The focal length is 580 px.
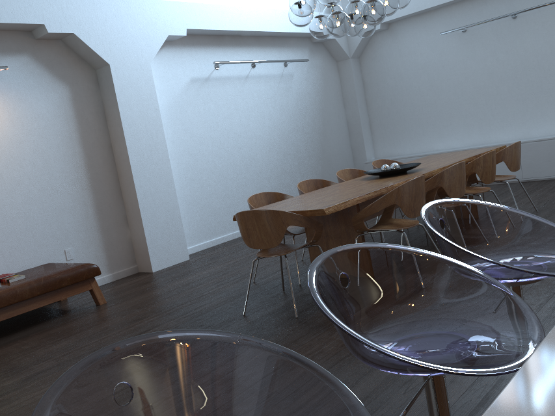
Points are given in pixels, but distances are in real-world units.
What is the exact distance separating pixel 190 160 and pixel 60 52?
2.21 m

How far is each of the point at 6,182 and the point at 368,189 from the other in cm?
381

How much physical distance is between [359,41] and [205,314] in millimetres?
7159

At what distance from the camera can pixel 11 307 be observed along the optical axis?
518cm

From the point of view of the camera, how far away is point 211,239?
819cm

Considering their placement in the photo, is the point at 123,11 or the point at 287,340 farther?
the point at 123,11

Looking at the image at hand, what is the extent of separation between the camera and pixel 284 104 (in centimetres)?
959

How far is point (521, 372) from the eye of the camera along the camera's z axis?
971mm

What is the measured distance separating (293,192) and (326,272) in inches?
325

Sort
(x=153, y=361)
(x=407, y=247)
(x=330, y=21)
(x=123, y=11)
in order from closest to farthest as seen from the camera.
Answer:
(x=153, y=361), (x=407, y=247), (x=330, y=21), (x=123, y=11)

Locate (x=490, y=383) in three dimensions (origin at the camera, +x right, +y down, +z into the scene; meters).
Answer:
(1.01, 0.83, 2.76)

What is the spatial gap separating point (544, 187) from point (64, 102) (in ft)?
21.0

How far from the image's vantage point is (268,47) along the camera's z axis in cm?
937

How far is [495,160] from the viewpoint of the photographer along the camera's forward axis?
577 cm

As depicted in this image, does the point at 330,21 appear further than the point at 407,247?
Yes

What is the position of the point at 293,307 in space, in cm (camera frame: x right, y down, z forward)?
(12, 78, 456)

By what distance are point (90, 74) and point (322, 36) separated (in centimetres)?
296

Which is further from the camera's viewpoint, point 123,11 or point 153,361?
point 123,11

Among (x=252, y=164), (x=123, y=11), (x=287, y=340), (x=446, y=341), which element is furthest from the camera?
(x=252, y=164)

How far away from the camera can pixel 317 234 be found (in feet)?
15.0

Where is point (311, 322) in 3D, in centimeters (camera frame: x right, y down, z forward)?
(24, 81, 412)

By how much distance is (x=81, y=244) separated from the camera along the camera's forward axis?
6.68m

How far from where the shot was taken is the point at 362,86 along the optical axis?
10874 mm
